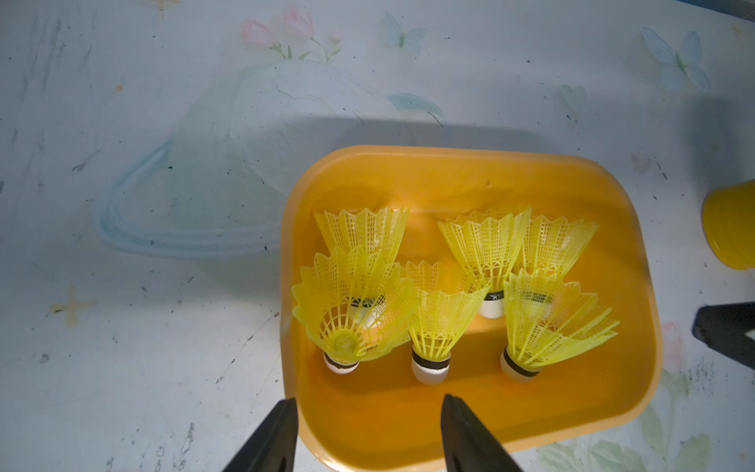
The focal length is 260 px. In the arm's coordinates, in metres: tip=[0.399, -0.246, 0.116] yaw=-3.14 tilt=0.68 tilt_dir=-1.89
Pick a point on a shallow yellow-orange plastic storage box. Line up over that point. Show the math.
Shallow yellow-orange plastic storage box: pixel (365, 400)
Going straight down, the gripper lands at: (343, 363)
Offset right in the image ≈ 0.023 m
Offset up in the image ≈ -0.033 m
Image right, in the arm's axes = (cos(yaw), sin(yaw)) = (cos(-3.14), sin(-3.14)) = (-1.000, -0.002)
Image up, in the arm's axes = (-sin(yaw), cos(yaw)) = (0.002, -1.000)
Move = offset right × image right + offset up × image up = 0.023 × (-1.000, -0.002) + (-0.033) × (0.002, -1.000) = (-0.023, 0.033) m
Goal = tip + move = (0.399, -0.246) + (-0.023, 0.033) = (0.376, -0.213) m
Length of the move = √((-0.023)² + 0.033²) = 0.040 m
Lined up already (within 0.02 m)? 0.040 ≥ 0.02, so no
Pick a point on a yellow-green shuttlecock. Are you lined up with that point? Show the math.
Yellow-green shuttlecock: pixel (355, 310)
Going straight down, the gripper lands at: (343, 363)
Offset right in the image ≈ 0.009 m
Offset up in the image ≈ 0.027 m
Image right, in the arm's axes = (cos(yaw), sin(yaw)) = (cos(-3.14), sin(-3.14)) = (-1.000, -0.002)
Image up, in the arm's axes = (-sin(yaw), cos(yaw)) = (0.002, -1.000)
Move = offset right × image right + offset up × image up = 0.009 × (-1.000, -0.002) + 0.027 × (0.002, -1.000) = (-0.009, -0.027) m
Goal = tip + move = (0.399, -0.246) + (-0.009, -0.027) = (0.390, -0.273) m
Length of the move = √((-0.009)² + (-0.027)²) = 0.028 m
Lined up (within 0.02 m)? 0.028 ≥ 0.02, so no
